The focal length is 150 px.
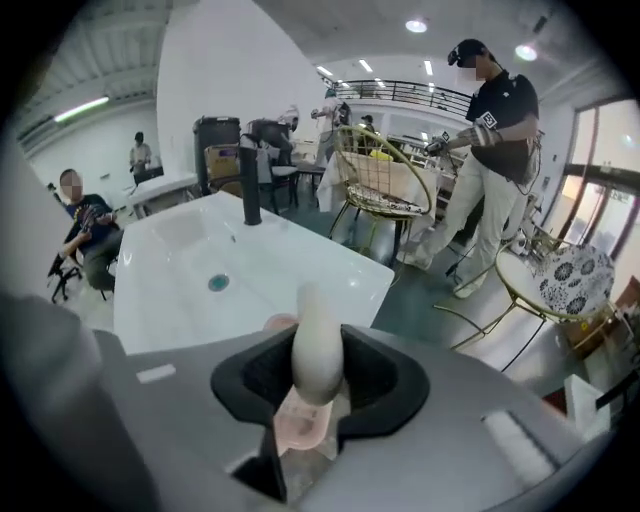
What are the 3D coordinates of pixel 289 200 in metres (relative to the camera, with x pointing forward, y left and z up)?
(1.829, 0.429, 0.661)

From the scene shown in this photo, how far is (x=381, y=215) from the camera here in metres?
0.63

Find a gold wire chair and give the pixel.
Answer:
(378,189)

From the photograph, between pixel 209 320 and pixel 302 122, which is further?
pixel 302 122

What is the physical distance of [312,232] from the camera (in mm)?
337

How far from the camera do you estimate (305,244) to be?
0.31m

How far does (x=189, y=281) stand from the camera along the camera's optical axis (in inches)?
13.01

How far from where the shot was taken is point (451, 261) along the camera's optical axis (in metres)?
1.19

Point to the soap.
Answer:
[317, 346]

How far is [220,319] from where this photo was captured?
0.28 metres

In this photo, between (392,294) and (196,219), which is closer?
(196,219)

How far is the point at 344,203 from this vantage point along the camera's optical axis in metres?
1.11

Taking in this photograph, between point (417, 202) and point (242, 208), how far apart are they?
77.3cm

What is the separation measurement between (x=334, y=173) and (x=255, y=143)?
0.99m

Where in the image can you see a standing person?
[490, 160]

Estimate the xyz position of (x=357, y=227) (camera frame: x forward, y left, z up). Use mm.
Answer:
(1458, -334, 249)

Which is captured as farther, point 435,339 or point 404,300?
point 404,300

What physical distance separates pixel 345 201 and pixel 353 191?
468 millimetres

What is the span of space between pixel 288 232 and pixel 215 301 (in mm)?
243

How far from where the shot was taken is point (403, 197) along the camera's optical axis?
697mm
